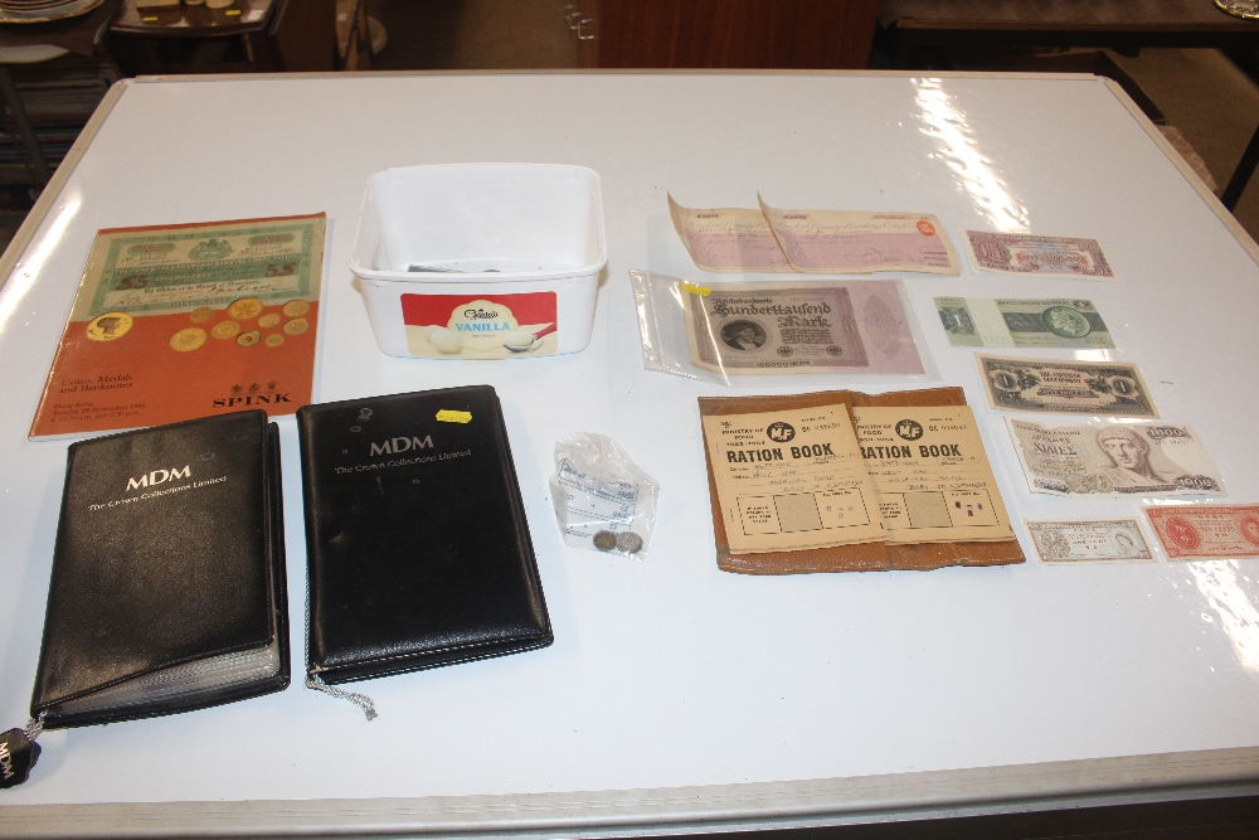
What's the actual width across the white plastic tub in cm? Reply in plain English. About 20.1 cm.
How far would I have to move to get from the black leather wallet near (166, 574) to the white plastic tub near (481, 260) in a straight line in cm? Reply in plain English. Just about 36.0 cm.
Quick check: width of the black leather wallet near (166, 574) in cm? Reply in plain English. It's about 15.0 cm across.
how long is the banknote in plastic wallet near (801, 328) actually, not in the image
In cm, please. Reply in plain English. It's 18.0 cm long.
